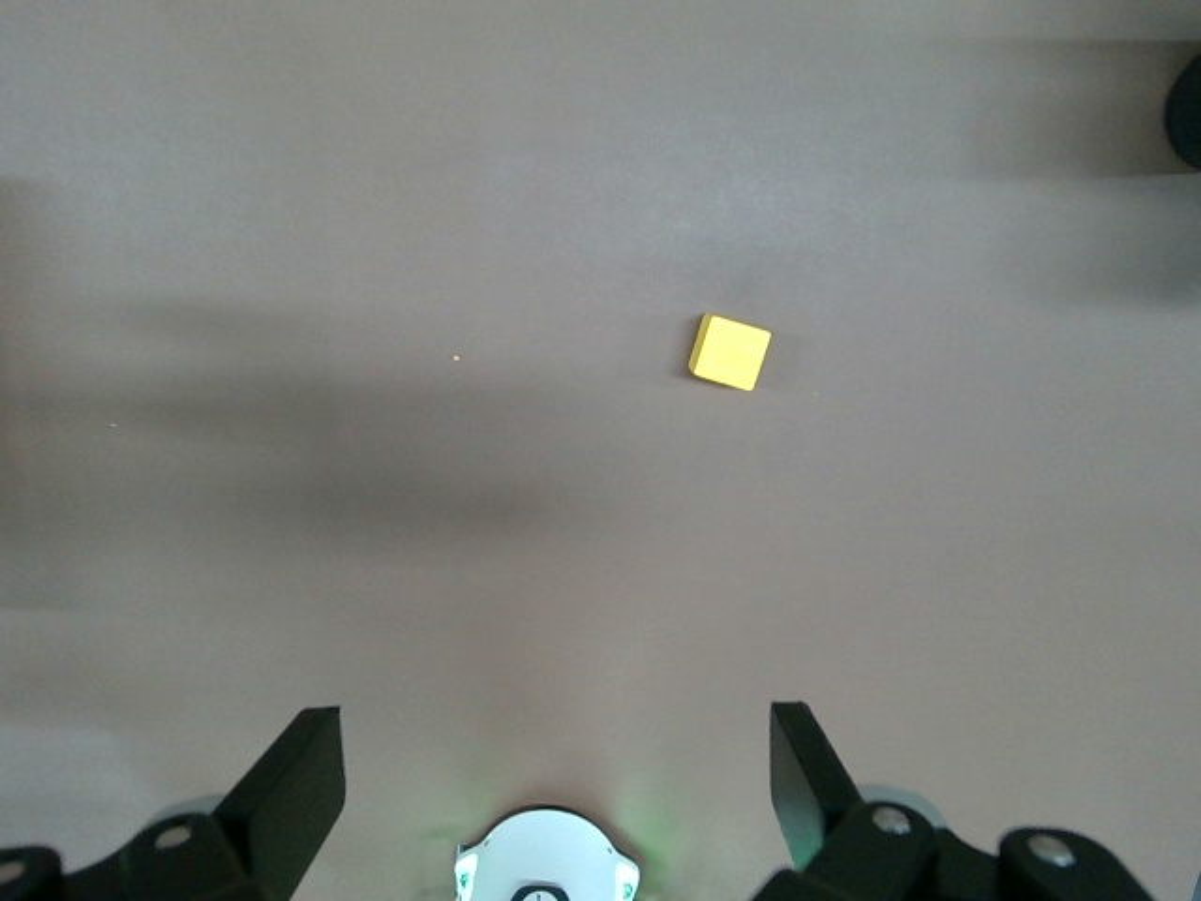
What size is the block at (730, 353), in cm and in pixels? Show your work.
True size ≈ 5.8 cm
Edge pixels: (692, 342), (762, 362)
Size in pixels = sqrt((762 - 692)^2 + (362 - 342)^2) = 73 px
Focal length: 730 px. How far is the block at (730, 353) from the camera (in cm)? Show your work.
Distance from the camera = focal length * true size / size in pixels = 730 * 5.8 / 73 = 58.0 cm
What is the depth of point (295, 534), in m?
0.67
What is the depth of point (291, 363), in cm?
63.2
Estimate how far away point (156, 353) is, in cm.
63.1
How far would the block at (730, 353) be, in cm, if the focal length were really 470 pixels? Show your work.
Distance from the camera = focal length * true size / size in pixels = 470 * 5.8 / 73 = 37.3 cm
